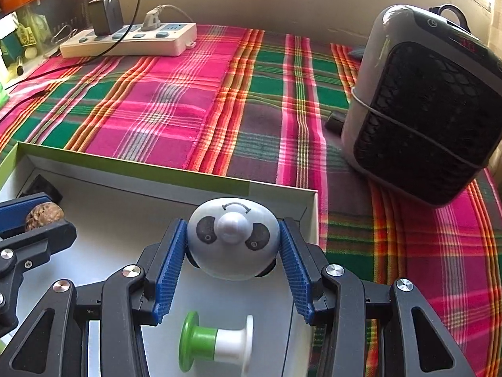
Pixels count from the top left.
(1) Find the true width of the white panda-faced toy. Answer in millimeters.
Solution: ~43 mm.
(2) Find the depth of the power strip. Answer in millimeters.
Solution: ~290 mm.
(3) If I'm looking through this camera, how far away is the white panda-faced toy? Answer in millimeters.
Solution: ~103 mm.
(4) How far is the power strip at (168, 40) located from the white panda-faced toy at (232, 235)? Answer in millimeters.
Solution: ~282 mm.
